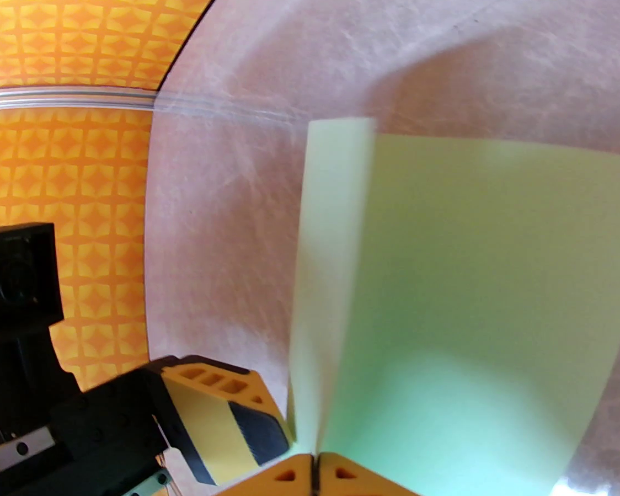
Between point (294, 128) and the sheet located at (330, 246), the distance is 2.9 in.
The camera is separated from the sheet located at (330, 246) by 6.7 in.
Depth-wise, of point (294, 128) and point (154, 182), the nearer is point (294, 128).
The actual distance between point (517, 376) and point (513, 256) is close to 1.4 in.
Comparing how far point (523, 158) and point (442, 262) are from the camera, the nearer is point (523, 158).
